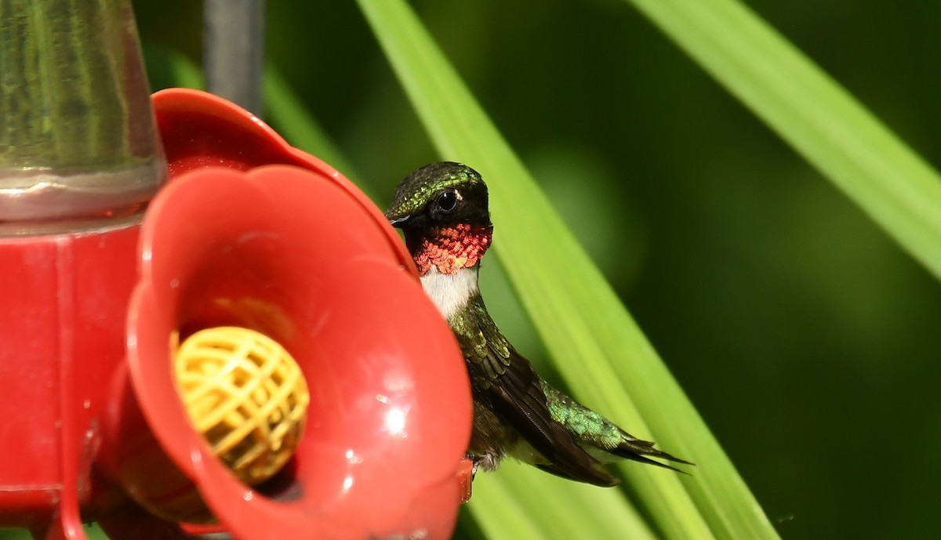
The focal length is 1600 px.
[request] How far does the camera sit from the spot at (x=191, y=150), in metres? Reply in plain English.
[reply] 0.200m from the camera.
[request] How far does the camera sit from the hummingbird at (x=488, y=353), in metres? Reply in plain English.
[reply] 0.270m from the camera.
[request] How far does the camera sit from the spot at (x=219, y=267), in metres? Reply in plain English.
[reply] 0.178m from the camera.
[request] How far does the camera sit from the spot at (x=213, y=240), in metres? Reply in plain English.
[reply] 0.175m from the camera.
